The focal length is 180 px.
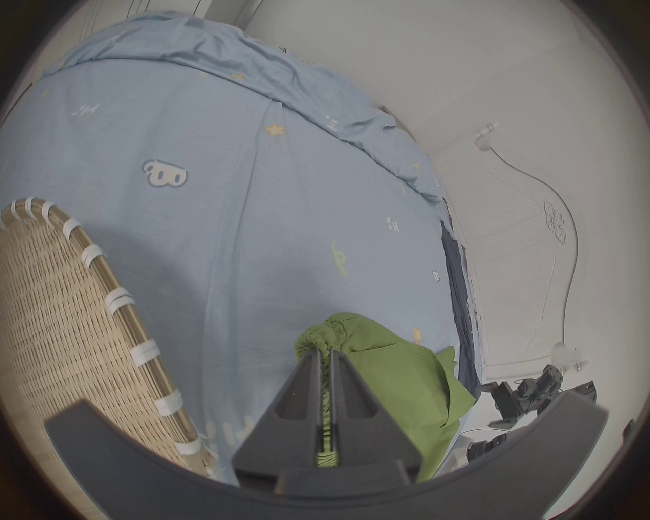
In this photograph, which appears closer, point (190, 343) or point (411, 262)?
point (190, 343)

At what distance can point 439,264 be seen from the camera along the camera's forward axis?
508 millimetres

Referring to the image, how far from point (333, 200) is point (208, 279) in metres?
0.22

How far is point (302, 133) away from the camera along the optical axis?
292mm

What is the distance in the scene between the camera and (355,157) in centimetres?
38.2

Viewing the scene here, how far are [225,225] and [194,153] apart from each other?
105mm

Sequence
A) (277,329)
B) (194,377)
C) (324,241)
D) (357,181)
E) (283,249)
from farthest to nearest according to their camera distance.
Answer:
(357,181) > (324,241) > (283,249) > (277,329) > (194,377)

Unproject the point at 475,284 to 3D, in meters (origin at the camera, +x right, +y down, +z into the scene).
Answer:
(0.797, 0.131, 0.748)

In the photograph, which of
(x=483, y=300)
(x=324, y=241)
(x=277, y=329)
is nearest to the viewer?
(x=277, y=329)

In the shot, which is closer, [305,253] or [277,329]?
[277,329]

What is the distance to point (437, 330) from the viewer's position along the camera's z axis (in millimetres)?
374

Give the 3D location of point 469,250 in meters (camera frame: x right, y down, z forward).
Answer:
(0.797, -0.056, 0.805)

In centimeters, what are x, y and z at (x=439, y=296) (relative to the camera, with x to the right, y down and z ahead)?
(32.7, 10.4, 44.1)

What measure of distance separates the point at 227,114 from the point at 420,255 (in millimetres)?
510

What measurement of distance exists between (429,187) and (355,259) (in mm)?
600

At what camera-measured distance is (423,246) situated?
1.512ft

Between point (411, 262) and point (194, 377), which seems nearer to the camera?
point (194, 377)

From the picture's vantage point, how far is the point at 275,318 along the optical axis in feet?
0.54

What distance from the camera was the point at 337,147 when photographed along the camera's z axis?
35.0 cm

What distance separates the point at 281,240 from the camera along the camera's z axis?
0.20 m

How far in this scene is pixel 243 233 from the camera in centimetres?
17.1

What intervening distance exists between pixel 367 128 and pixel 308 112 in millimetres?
181

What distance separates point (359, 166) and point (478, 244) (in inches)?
33.70
